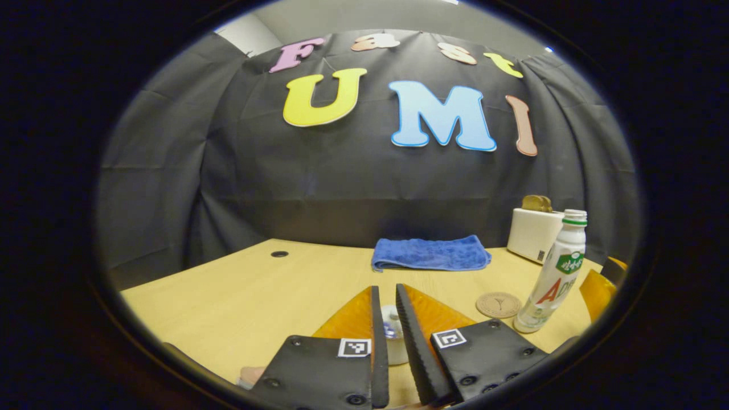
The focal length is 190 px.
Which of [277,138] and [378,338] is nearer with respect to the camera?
[378,338]

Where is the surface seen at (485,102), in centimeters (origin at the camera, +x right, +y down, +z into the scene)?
(47.3, -47.0, 47.2)

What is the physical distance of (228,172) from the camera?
64.8 cm

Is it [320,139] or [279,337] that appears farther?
[320,139]

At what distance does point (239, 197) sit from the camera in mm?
670

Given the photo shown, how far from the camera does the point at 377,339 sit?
66mm

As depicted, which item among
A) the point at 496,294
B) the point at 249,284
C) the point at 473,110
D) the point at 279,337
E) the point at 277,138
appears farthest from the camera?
the point at 277,138

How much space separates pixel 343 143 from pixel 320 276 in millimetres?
499

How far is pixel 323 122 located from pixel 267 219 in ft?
1.636

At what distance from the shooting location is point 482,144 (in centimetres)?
49.3

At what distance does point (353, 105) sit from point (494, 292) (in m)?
0.758

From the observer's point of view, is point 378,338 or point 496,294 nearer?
point 378,338

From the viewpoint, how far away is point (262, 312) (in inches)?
9.38

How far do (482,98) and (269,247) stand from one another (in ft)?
3.504

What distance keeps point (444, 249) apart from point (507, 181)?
0.374 metres

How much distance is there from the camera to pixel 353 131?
59.9 cm

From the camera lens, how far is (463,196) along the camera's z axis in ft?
1.809

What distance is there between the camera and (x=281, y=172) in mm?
643

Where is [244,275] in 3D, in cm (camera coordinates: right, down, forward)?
(-31.3, 19.9, 37.3)

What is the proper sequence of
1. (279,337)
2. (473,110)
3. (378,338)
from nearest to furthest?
(378,338)
(279,337)
(473,110)

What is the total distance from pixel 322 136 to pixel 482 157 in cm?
58.7

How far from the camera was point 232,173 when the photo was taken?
651 millimetres

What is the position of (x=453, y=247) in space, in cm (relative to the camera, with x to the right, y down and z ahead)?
(27.8, 13.7, 50.6)
